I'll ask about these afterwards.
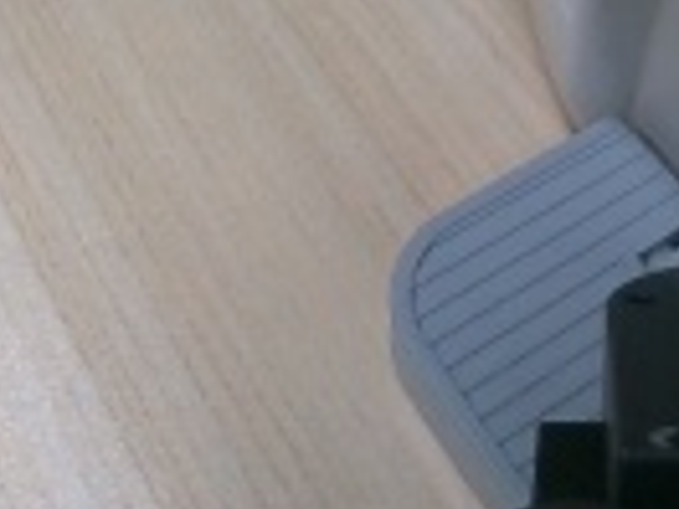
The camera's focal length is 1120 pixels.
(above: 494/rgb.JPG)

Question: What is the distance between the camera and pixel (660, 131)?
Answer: 12.1 centimetres

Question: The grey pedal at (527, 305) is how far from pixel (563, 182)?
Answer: 1.6 centimetres

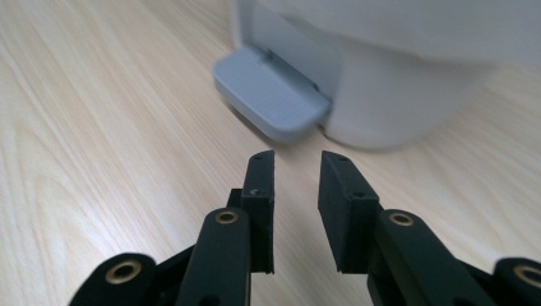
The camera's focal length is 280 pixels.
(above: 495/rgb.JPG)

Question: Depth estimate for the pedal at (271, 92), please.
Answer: 15.4 centimetres

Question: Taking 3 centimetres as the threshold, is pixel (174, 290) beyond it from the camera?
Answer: yes

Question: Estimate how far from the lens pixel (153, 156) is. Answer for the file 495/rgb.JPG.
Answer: 16.4 centimetres

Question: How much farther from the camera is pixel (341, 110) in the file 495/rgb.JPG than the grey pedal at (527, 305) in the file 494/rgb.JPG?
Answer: 3.1 centimetres

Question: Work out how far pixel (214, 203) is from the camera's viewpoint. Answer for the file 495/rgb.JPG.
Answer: 15.0 centimetres

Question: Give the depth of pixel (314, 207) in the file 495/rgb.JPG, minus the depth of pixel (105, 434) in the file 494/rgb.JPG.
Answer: 3.0 centimetres

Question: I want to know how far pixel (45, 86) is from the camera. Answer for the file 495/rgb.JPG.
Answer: 18.7 centimetres

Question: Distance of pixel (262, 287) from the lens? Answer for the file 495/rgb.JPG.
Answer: 13.0 centimetres

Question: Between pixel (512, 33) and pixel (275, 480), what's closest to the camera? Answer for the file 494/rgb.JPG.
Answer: pixel (275, 480)

